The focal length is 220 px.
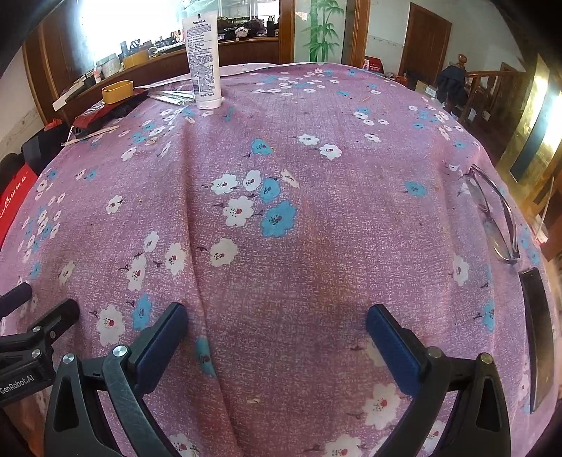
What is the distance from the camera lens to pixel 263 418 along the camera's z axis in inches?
3.21

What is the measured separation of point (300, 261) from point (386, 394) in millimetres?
96

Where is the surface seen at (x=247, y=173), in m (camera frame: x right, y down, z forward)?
(-0.025, -0.059, 0.175)

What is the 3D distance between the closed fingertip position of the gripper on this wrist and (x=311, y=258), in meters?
0.034

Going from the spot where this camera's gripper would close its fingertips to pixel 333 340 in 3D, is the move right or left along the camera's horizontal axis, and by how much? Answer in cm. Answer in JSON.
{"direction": "right", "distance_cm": 2.9}

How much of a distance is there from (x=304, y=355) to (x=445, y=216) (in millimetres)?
168

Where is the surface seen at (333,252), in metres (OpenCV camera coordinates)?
(0.035, 0.006, 0.133)

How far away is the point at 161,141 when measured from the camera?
21.9 centimetres

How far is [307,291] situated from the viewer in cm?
11.9

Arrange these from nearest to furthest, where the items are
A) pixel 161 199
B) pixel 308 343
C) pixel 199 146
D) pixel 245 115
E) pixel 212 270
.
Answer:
pixel 308 343 < pixel 212 270 < pixel 161 199 < pixel 199 146 < pixel 245 115

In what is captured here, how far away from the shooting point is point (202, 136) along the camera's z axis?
0.216m

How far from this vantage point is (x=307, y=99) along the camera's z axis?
0.935 ft

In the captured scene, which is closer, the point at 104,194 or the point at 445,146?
the point at 104,194

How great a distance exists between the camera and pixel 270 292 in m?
0.119

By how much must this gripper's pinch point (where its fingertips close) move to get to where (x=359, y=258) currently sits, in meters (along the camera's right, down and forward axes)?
(0.052, -0.027, 0.002)

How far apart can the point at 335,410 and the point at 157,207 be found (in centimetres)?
18.7

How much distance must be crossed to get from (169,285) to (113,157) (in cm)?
23.0

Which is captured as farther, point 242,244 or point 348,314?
point 242,244

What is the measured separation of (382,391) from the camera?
0.282 feet

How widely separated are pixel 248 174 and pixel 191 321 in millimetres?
123

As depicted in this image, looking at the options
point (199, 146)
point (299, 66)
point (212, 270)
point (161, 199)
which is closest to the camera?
point (212, 270)

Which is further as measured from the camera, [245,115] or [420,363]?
[245,115]

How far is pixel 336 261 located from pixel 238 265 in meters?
0.060

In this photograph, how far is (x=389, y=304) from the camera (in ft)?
0.372

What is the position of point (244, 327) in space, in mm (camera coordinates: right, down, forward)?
(-17, 45, 108)

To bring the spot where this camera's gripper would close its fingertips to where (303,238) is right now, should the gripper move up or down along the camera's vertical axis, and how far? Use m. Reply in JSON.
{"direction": "up", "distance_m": 0.039}

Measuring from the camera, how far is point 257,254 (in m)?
0.132
